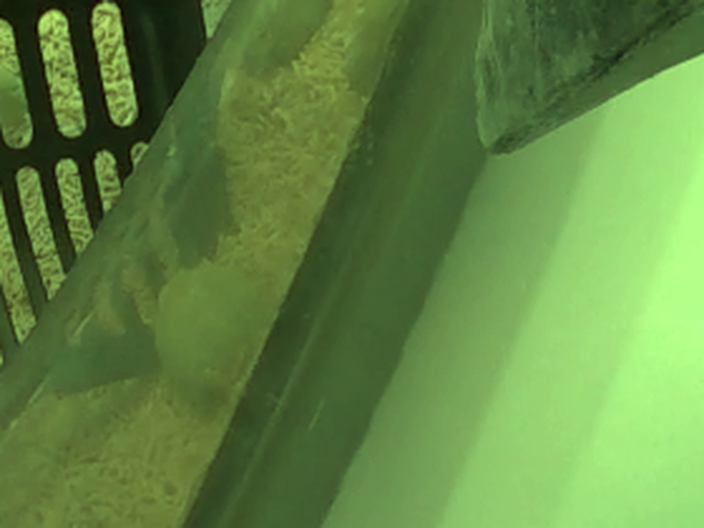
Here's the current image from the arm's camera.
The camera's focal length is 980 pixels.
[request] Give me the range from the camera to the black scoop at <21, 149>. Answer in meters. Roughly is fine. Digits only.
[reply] 0.24
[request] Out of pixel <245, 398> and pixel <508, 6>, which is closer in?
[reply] pixel <508, 6>
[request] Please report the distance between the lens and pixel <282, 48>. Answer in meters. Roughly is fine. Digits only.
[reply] 0.18
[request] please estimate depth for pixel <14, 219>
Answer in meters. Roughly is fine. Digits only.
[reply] 0.24
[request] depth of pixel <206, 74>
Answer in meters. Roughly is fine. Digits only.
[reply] 0.18
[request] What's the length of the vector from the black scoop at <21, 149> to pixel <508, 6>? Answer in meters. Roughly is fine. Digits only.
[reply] 0.15
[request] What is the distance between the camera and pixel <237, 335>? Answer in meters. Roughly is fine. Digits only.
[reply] 0.19
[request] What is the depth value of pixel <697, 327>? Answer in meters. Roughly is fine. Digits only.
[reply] 0.21
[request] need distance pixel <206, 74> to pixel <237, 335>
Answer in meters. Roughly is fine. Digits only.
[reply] 0.05
